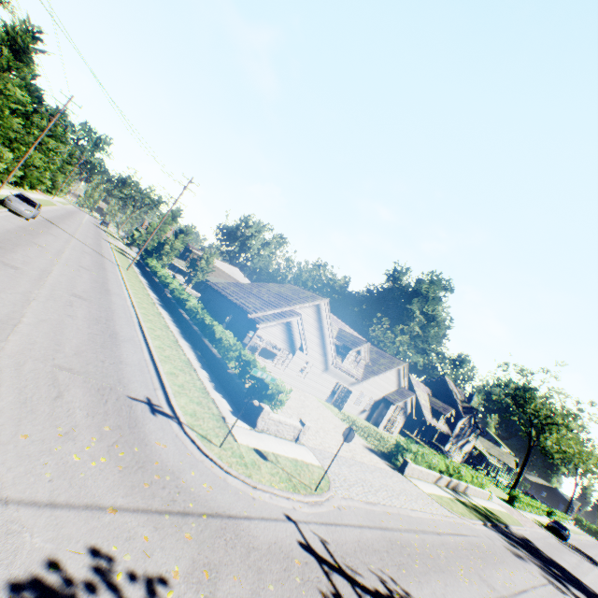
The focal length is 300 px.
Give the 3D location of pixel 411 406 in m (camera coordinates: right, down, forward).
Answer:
(13.17, 12.62, 34.97)

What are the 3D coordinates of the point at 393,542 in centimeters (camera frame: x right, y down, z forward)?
(310, 796, 978)

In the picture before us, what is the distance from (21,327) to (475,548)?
20302 mm

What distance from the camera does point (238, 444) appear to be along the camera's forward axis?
9.55 meters

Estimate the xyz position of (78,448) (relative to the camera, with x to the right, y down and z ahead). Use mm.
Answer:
(-4189, 2855, 5691)

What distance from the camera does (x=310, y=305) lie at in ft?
78.8

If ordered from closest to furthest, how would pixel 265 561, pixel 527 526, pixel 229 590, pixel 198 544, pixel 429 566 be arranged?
pixel 229 590
pixel 198 544
pixel 265 561
pixel 429 566
pixel 527 526

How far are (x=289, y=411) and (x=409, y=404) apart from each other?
2298 centimetres

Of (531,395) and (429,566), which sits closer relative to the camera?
(429,566)

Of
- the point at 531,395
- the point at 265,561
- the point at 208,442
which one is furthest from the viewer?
the point at 531,395

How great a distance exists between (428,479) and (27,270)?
89.3 ft

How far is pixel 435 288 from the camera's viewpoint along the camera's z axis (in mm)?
71500

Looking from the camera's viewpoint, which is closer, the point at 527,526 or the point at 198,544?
the point at 198,544

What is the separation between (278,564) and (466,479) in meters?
29.7

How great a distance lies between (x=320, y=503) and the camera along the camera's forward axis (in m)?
9.36

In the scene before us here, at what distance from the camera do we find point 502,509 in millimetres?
30406

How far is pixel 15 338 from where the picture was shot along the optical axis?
787cm

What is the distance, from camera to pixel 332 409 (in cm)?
2658

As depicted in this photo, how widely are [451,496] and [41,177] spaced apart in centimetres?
6628

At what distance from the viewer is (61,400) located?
668 centimetres

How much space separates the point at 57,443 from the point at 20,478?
105 centimetres

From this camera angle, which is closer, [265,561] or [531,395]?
[265,561]

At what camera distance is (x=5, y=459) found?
465 centimetres
